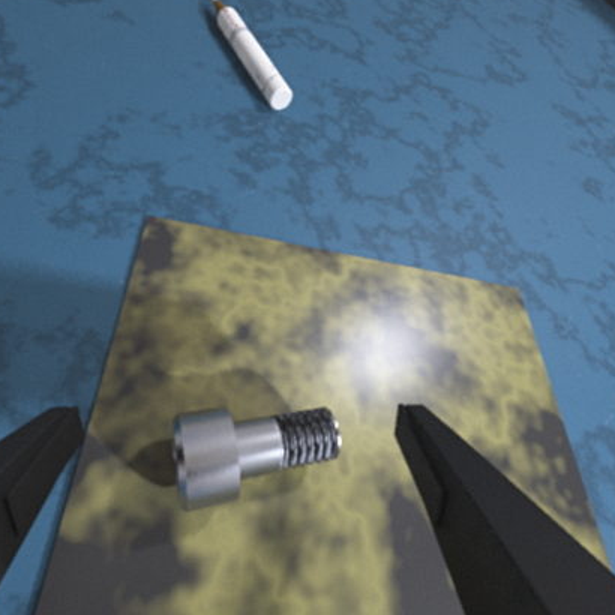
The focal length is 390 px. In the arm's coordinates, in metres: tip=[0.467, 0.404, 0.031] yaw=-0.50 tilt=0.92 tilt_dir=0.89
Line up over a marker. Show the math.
Marker: pixel (252, 57)
Where the gripper would land if lowered straight down: (235, 428)
Gap right in the image ≈ 0.002 m
Gap up in the image ≈ 0.253 m
Image right, in the arm's axes = (cos(yaw), sin(yaw)) = (cos(-0.50), sin(-0.50)) = (0.878, -0.479)
Image up, in the arm's axes = (-sin(yaw), cos(yaw)) = (0.479, 0.878)
Move = gap right · image right + gap up · image up = 0.002 · (0.878, -0.479) + 0.253 · (0.479, 0.878) = (0.123, 0.221) m
Goal = tip + move = (0.467, 0.404) + (0.123, 0.221) = (0.590, 0.625) m
Distance to move = √(0.123² + 0.221²) = 0.253 m
Lined up before moving (within 0.02 m)? 0.253 ≥ 0.02, so no
